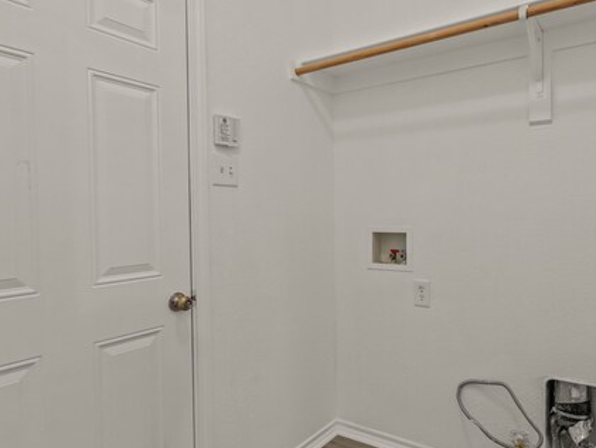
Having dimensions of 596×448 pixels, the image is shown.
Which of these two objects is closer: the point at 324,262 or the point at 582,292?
the point at 582,292

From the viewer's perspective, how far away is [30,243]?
1.14m

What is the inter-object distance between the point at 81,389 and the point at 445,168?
1.48 meters

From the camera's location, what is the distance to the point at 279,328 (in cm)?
182

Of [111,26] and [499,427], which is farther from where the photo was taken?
[499,427]

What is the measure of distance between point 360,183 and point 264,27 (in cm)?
79

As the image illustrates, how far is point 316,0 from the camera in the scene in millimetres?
2009

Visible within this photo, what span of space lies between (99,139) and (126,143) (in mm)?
73

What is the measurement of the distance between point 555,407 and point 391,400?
719 mm

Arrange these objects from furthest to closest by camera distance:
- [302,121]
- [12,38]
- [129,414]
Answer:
[302,121] > [129,414] > [12,38]

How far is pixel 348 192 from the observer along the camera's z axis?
6.75 ft

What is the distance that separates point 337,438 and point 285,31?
1.92 meters

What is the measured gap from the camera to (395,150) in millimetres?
1884

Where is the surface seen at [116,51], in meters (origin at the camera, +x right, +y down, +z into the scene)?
(-0.51, -0.50, 1.29)

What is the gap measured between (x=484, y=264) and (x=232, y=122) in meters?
1.14

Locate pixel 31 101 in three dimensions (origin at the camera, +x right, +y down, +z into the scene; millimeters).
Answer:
(-646, -303, 1141)

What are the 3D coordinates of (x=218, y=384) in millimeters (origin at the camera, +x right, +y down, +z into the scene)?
(-276, 583, 1575)

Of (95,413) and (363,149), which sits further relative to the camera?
(363,149)

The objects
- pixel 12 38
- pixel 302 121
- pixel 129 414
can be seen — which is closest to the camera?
pixel 12 38

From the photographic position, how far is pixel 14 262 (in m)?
1.12

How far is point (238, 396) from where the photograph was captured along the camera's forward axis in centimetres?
165

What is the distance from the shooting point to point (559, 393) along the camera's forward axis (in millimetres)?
1453

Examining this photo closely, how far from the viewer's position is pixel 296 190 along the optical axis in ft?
6.24
